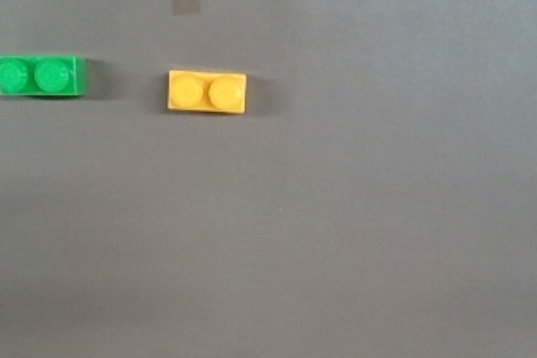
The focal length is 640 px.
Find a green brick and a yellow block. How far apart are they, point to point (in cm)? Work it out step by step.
Green brick: pixel (23, 76), depth ≈ 49.8 cm
Yellow block: pixel (212, 92), depth ≈ 50.2 cm
Offset in the image plane ≈ 14.8 cm
Depth offset = 50.2 - 49.8 = 0.4 cm
Total distance = sqrt(offset in the image plane^2 + depth offset^2) = sqrt(14.8^2 + 0.4^2) = 14.8 cm
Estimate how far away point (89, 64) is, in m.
0.546
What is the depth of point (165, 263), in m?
0.584
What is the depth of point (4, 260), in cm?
58.0
